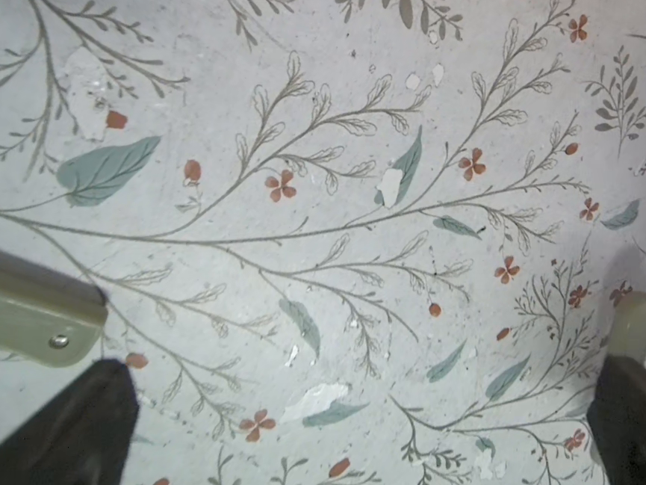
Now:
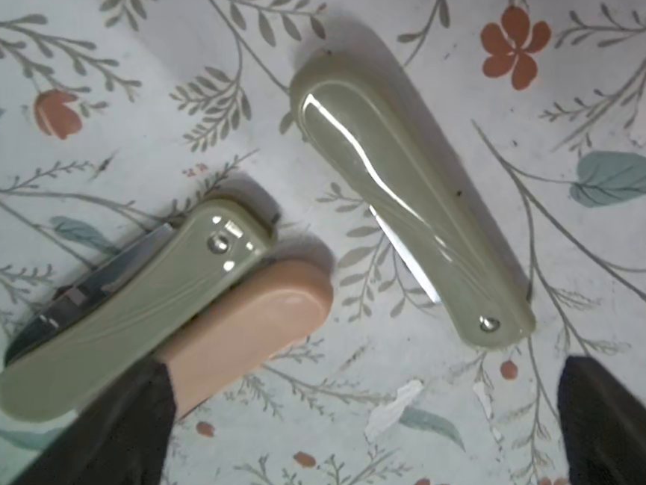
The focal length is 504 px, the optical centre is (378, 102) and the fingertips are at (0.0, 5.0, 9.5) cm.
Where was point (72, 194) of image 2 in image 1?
out of view
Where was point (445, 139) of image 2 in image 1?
out of view
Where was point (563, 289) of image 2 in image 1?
[129, 275]
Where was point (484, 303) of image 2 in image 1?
[39, 328]
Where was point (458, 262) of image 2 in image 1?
out of view
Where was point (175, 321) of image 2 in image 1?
out of view
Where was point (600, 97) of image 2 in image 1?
[32, 123]
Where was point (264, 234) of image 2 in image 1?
out of view
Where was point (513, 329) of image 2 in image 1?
[84, 333]
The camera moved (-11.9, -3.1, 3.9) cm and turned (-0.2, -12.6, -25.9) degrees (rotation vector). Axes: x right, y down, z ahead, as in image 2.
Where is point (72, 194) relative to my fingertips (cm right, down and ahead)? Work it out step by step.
In image 1: out of view, so can't triangulate
Depth ≈ 13.7 cm
Right of the camera ≈ -8.3 cm
Down from the camera ≈ 2.3 cm
From the fingertips = (right, down, depth) - fingertips = (-8.3, 2.3, 13.7) - (0.0, 5.0, 9.5) = (-8.3, -2.7, 4.2) cm
Is that point where the fingertips would close? no
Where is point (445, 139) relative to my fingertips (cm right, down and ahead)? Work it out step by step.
In image 1: out of view, so can't triangulate
Depth ≈ 13.3 cm
Right of the camera = (x - centre x) × depth / focal length = (445 - 378) × 13.3 / 504 = 1.8 cm
Down from the camera = (y - centre y) × depth / focal length = (139 - 102) × 13.3 / 504 = 1.0 cm
From the fingertips = (right, down, depth) - fingertips = (1.8, 1.0, 13.3) - (0.0, 5.0, 9.5) = (1.8, -4.0, 3.8) cm
Is that point where the fingertips would close? no
